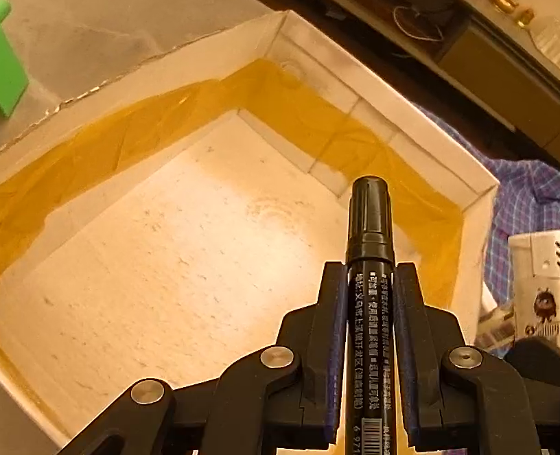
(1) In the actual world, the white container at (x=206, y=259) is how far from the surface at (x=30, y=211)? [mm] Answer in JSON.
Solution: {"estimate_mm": 132}
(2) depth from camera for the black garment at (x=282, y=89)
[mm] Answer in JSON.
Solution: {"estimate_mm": null}
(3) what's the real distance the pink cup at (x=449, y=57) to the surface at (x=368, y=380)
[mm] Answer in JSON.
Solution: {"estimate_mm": null}
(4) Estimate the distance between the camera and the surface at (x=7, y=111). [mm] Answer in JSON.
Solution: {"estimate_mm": 278}
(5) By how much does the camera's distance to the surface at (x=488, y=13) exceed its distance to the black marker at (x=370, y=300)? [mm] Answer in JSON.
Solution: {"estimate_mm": 1135}
